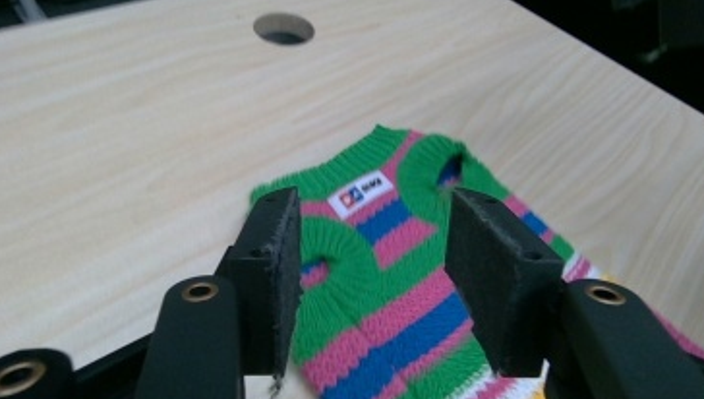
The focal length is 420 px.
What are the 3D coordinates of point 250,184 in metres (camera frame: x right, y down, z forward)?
(-0.058, -0.008, 0.236)

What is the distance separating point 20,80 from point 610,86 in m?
0.444

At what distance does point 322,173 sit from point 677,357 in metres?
0.199

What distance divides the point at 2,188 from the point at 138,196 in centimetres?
6.8

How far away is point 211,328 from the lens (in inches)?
2.34

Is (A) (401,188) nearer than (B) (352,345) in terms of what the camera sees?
No

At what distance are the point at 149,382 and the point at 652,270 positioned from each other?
0.281m

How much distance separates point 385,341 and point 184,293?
135mm

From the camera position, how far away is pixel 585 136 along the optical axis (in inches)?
12.36

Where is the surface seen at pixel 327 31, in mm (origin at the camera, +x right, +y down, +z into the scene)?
(-20, -139, 344)

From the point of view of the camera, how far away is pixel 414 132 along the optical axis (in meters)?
0.266

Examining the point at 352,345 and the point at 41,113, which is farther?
the point at 41,113

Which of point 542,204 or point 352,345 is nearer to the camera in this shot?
point 352,345

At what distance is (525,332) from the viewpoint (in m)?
0.076

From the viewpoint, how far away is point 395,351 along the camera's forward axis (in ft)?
0.606

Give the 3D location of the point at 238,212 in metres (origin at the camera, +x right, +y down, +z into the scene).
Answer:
(-0.061, 0.007, 0.225)

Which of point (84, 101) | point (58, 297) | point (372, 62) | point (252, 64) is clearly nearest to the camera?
point (58, 297)

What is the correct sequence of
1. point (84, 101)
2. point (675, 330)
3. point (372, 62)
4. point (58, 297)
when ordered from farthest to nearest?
point (372, 62) > point (84, 101) > point (675, 330) > point (58, 297)

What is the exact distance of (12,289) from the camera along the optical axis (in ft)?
0.592

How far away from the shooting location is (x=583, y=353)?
6.2cm

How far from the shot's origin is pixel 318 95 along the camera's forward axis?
11.52 inches

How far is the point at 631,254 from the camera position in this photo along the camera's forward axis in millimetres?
253

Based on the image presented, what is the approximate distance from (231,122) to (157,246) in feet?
0.313
